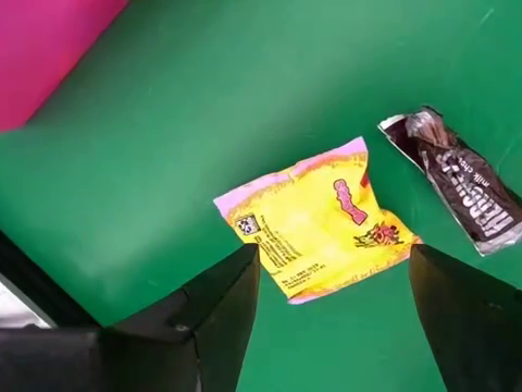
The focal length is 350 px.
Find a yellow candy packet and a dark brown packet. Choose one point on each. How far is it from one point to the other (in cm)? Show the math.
Yellow candy packet: pixel (314, 219), depth ≈ 15.9 cm
Dark brown packet: pixel (461, 185), depth ≈ 15.8 cm
Gap in the image plane ≈ 6.8 cm
Depth gap = 15.9 - 15.8 = 0.1 cm
Total distance = sqrt(gap in the image plane^2 + depth gap^2) = sqrt(6.8^2 + 0.1^2) = 6.8 cm
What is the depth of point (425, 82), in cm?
16.2
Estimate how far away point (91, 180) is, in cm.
19.4
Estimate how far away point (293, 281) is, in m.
0.18
